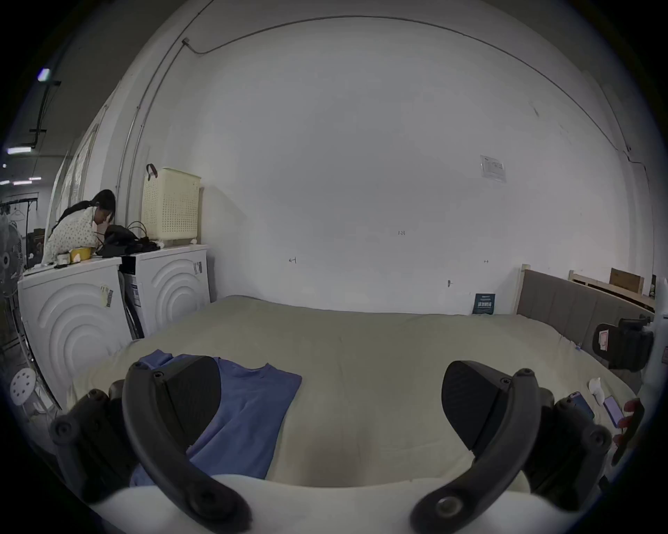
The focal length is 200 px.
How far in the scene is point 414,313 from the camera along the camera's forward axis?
1144 mm

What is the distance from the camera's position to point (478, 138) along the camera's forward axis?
2.998ft

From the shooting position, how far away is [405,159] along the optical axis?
1.02 m

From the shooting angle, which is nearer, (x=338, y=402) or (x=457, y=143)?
(x=338, y=402)

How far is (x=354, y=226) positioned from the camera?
1114 mm

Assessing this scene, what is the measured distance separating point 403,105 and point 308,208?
948 millimetres

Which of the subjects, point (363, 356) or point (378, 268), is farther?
point (378, 268)

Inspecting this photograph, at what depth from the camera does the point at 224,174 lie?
1.16m

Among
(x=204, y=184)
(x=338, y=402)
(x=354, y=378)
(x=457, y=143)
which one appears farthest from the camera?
(x=204, y=184)

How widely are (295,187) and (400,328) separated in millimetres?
979

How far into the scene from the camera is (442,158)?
0.98 meters

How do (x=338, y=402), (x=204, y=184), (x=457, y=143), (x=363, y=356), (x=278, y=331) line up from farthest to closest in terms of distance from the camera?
(x=204, y=184)
(x=457, y=143)
(x=278, y=331)
(x=363, y=356)
(x=338, y=402)

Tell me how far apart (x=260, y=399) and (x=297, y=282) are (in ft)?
2.76

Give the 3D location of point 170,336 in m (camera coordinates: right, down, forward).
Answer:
(-0.681, 0.283, 0.600)

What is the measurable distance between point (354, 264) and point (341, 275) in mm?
99

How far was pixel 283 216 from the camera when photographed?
115.7cm

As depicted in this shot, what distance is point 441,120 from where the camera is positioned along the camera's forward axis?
0.93m

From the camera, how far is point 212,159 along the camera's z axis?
115.0cm

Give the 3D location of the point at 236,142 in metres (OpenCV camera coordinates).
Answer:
(-0.703, -0.896, 1.111)

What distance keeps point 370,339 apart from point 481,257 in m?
0.91

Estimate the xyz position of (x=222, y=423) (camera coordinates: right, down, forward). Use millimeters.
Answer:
(-252, 351, 305)

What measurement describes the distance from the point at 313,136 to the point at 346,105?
0.31 meters
